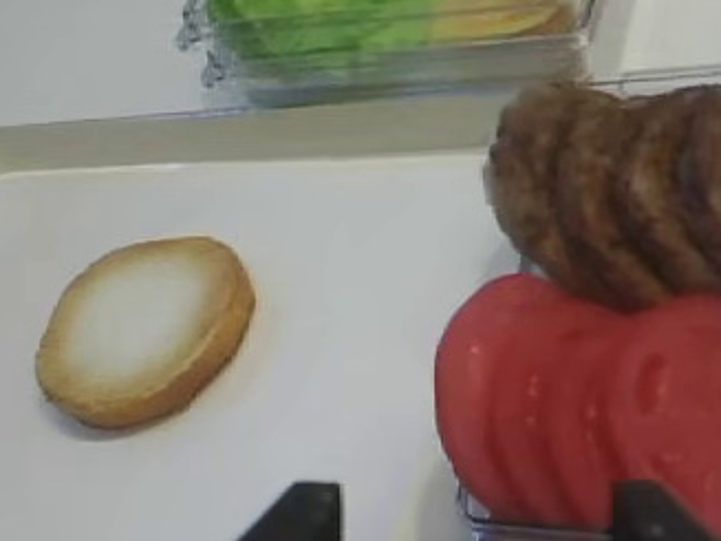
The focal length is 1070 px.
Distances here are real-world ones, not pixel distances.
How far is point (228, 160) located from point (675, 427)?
1.001 feet

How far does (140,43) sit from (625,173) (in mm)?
384

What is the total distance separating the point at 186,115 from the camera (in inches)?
21.79

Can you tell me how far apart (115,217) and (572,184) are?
279mm

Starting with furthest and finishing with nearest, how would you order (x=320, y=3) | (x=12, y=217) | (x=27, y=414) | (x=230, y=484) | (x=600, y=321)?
(x=12, y=217)
(x=320, y=3)
(x=27, y=414)
(x=230, y=484)
(x=600, y=321)

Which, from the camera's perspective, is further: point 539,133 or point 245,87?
point 245,87

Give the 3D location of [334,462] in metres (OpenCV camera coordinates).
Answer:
(-0.010, 0.074, 0.413)

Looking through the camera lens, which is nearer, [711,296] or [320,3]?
[711,296]

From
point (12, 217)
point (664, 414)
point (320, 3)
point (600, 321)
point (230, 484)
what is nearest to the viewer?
point (664, 414)

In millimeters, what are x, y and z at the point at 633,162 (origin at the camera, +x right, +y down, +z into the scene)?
(92, -37, 358)

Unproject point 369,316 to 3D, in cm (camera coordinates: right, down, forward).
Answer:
(0.4, 1.9, 45.3)

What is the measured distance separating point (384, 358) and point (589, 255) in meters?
0.11

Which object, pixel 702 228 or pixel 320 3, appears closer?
pixel 702 228

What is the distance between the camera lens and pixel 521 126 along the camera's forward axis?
0.38 metres

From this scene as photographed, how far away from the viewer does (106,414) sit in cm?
45.6

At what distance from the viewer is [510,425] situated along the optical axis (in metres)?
0.33

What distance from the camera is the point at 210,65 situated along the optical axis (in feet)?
1.70

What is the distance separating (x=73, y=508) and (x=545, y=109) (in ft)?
0.81

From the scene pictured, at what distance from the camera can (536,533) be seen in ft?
1.01

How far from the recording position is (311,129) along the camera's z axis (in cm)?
52.7

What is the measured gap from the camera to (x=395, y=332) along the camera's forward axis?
1.447 feet

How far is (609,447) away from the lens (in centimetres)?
31.6

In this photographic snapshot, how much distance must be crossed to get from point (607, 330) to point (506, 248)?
11.0cm
